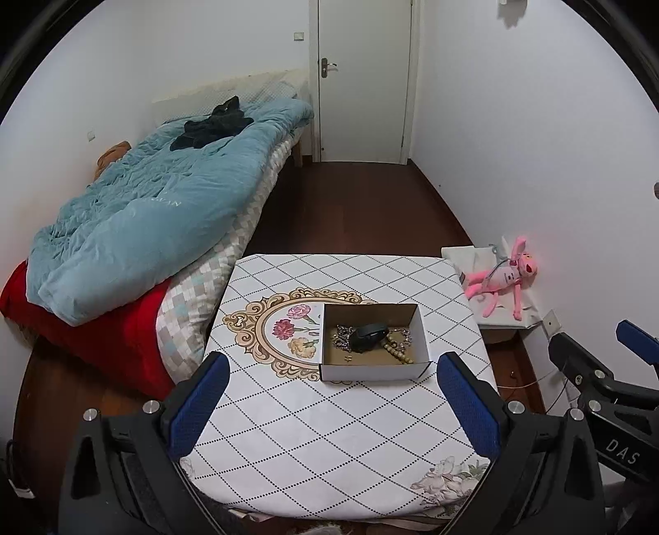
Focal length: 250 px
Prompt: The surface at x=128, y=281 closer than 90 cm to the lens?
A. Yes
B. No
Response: A.

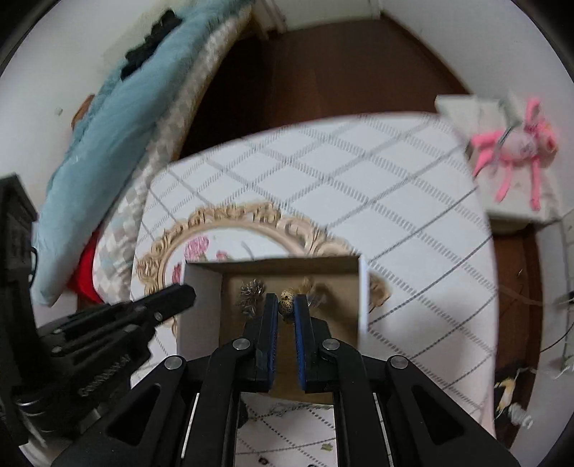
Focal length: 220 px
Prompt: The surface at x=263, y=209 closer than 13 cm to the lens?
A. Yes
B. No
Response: B.

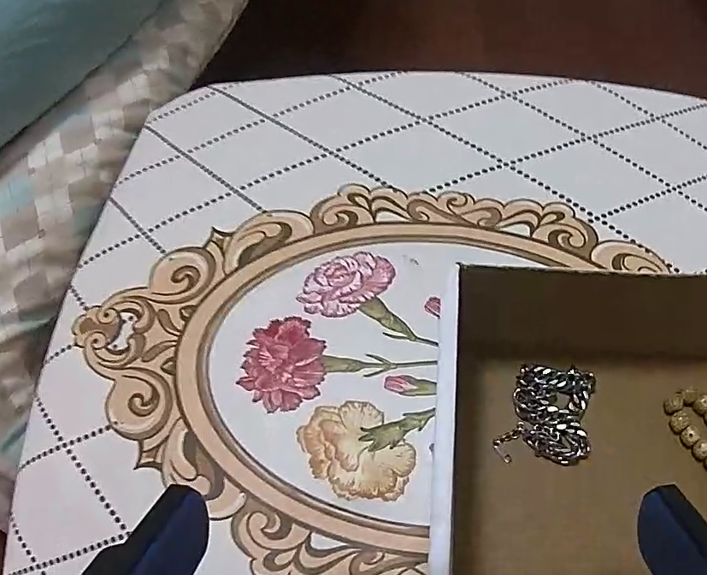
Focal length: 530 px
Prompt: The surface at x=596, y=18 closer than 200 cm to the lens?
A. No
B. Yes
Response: B.

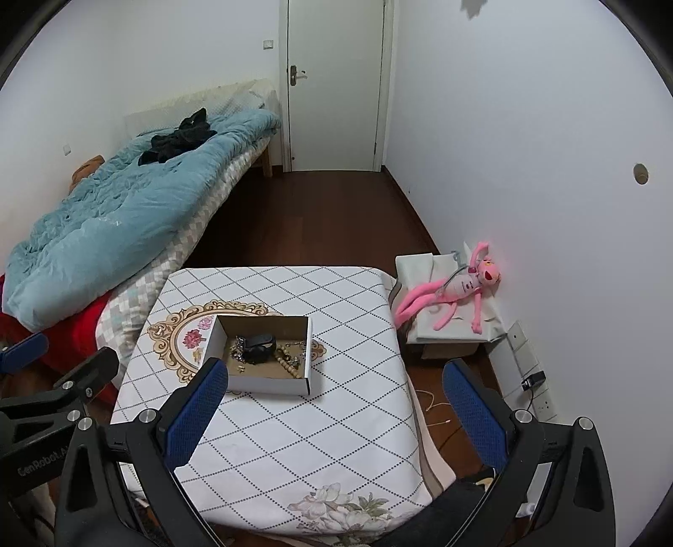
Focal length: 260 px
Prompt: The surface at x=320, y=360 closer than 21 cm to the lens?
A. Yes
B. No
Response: B.

